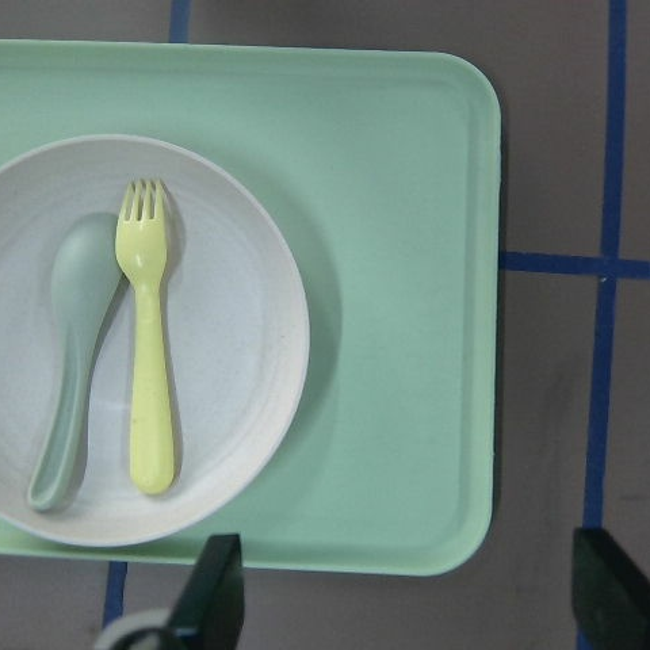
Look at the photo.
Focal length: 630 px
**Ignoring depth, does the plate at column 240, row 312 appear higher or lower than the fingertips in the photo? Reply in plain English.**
In the photo, the plate at column 240, row 312 appears higher than the fingertips.

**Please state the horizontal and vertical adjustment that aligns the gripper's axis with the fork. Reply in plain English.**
Adjust 4.6 in to the left and 0.9 in up.

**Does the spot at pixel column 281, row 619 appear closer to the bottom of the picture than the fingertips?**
Yes.

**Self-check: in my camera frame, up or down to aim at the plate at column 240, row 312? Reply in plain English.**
Camera frame says up.

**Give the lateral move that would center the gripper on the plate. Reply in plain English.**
Approximately 2.9 in to the left.

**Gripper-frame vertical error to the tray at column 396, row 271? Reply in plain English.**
2.7 in up in the tool frame.

